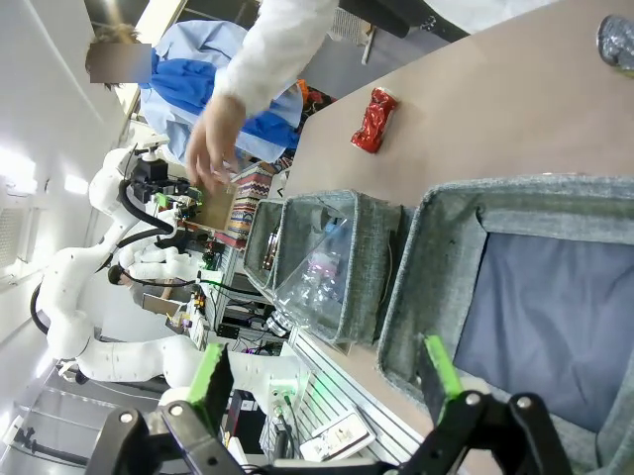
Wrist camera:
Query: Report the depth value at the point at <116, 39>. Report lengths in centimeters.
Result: 99.7
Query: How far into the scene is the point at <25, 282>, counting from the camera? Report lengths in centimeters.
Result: 277.6
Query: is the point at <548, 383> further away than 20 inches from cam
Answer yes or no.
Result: No
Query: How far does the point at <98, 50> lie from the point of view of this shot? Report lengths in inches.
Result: 39.2
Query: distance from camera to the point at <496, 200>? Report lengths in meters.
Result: 0.351
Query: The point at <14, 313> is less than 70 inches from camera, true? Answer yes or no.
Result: No
